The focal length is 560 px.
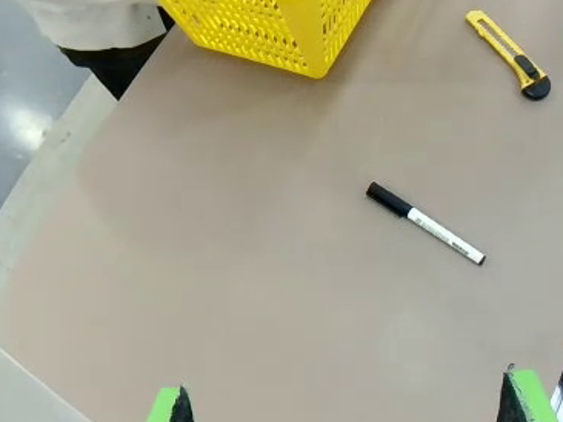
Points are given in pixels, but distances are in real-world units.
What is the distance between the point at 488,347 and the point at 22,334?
1.668 feet

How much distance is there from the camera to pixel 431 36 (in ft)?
2.066

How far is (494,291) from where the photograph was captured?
49.4 centimetres

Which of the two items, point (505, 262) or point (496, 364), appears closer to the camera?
point (496, 364)

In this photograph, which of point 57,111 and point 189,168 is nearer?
point 189,168

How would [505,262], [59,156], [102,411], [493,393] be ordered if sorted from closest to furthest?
[493,393] < [505,262] < [102,411] < [59,156]

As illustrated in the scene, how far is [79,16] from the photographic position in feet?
2.465

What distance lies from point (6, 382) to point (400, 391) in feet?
4.924

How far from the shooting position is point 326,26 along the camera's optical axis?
1.824 ft

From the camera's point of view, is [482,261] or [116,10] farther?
[116,10]

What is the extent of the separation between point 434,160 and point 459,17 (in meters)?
0.207

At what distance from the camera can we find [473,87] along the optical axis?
0.589 m

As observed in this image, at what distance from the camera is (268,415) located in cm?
49.8

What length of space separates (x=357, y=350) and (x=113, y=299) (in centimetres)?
26.9

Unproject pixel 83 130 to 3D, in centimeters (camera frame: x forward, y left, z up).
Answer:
(188.6, 70.5, 28.6)

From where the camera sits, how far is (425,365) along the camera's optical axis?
48.3 centimetres

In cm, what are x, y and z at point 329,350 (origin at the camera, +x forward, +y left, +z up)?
(51.0, -4.4, -13.1)

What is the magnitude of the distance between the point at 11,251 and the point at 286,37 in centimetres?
155.3

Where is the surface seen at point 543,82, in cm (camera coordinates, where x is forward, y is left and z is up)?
(55.9, -28.9, 14.5)

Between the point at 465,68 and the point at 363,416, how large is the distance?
1.300ft

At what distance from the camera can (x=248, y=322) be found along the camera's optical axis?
0.540 meters

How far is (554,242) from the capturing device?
1.637ft

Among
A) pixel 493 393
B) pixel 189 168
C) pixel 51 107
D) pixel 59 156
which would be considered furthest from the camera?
pixel 51 107
